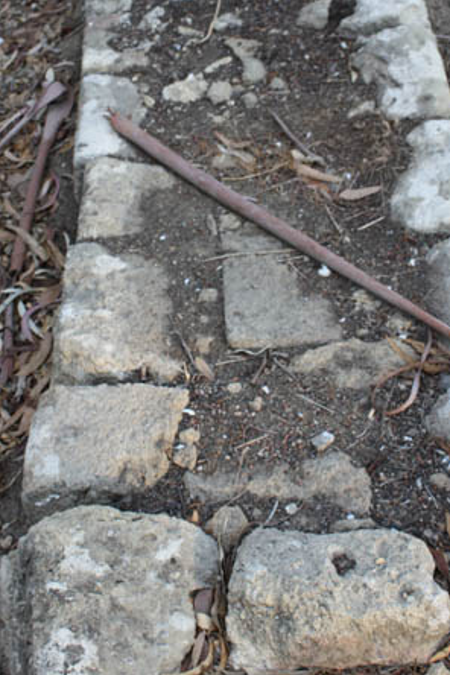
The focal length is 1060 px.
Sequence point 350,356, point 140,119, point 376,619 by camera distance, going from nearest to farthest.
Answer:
point 376,619, point 350,356, point 140,119

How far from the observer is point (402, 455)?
212 cm

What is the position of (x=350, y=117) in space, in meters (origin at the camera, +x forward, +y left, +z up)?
(2.71, -0.33, 0.57)

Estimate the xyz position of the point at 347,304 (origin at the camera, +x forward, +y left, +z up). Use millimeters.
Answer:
(2343, -271, 72)

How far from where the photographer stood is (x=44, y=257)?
9.14 ft

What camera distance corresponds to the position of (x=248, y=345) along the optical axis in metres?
2.31

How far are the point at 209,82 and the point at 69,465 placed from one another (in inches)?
48.3

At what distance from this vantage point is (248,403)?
2222mm

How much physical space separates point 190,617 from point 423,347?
2.45 feet

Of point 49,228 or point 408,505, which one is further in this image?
point 49,228

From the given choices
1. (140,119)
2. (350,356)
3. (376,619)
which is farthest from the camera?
(140,119)

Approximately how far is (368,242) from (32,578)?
3.48 ft

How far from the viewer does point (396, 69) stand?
2.76 meters

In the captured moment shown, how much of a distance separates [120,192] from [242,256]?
371mm

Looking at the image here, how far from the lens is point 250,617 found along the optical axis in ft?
6.28

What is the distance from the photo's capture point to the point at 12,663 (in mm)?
1944

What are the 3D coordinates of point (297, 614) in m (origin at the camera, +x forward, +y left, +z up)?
(1.88, -0.13, -0.47)

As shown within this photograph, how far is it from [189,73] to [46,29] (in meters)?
0.78

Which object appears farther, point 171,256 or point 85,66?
point 85,66

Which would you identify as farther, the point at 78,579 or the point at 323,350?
the point at 323,350

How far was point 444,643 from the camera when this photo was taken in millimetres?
1916

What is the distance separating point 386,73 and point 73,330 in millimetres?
1113

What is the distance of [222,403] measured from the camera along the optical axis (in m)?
2.23
